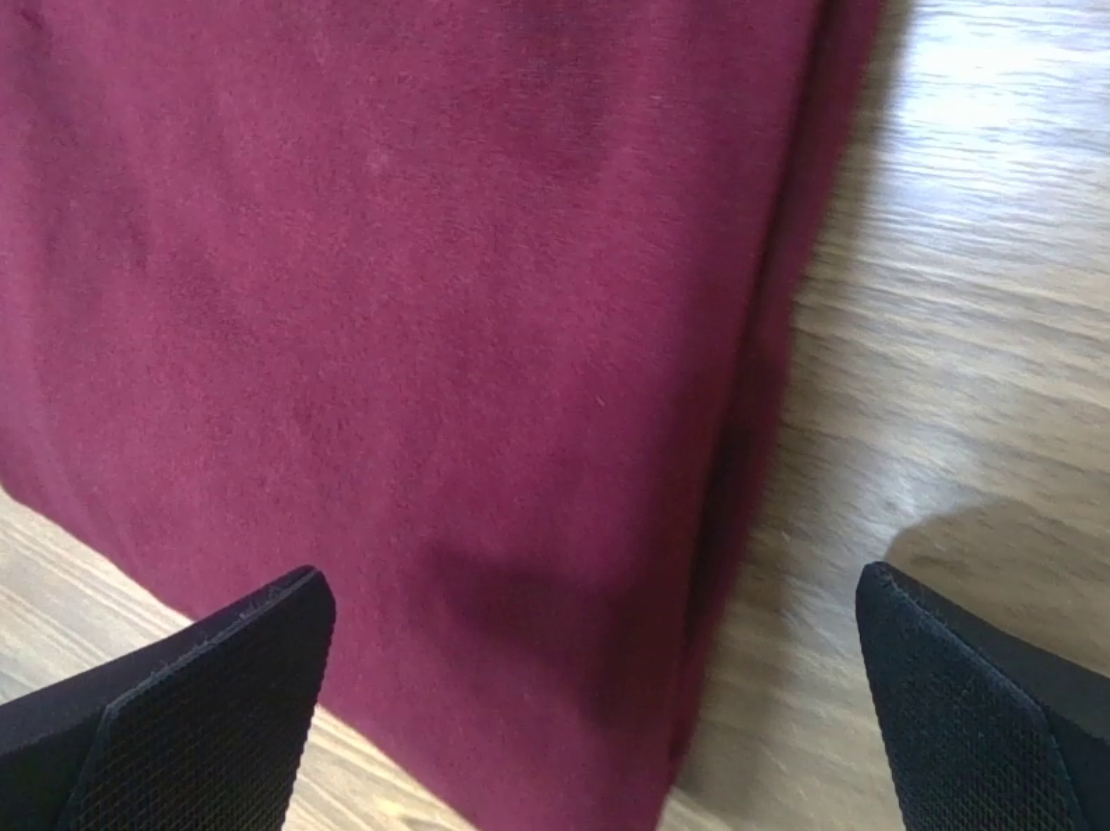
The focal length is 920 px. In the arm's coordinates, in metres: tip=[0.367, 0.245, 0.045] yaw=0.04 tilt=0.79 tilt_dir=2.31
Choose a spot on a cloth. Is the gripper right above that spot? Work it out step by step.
Cloth: pixel (350, 224)
Going straight down, the gripper lands at: (638, 560)
Gap right in the image ≈ -0.066 m
Gap up in the image ≈ 0.057 m
Image right, in the arm's axes = (cos(yaw), sin(yaw)) = (cos(0.04), sin(0.04)) = (0.999, 0.040)
Image up, in the arm's axes = (-sin(yaw), cos(yaw)) = (-0.040, 0.999)
Move = gap right × image right + gap up × image up = -0.066 × (0.999, 0.040) + 0.057 × (-0.040, 0.999) = (-0.068, 0.054) m
Target = tip + move = (0.367, 0.245) + (-0.068, 0.054) = (0.299, 0.299) m
Length of the move = √((-0.068)² + 0.054²) = 0.087 m
Lined up (within 0.02 m)? 0.087 ≥ 0.02, so no
